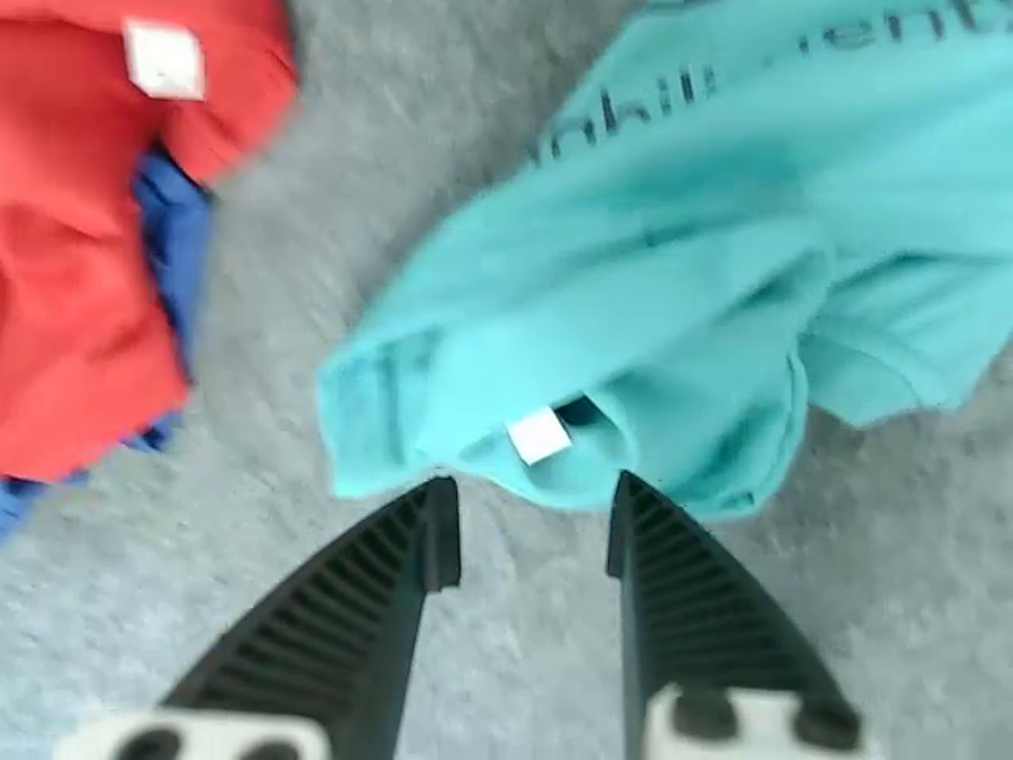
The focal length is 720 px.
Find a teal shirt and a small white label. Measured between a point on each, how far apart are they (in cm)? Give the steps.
Teal shirt: pixel (779, 146), depth ~ 18.3 cm
Small white label: pixel (540, 436), depth ~ 18.4 cm
Gap across the image ~ 9.5 cm
Depth gap = 18.4 - 18.3 = 0.1 cm
Total distance = sqrt(gap across the image**2 + depth gap**2) = sqrt(9.5**2 + 0.1**2) = 9.5 cm
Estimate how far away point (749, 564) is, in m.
0.246
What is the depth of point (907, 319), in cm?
19.4
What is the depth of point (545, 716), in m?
0.271
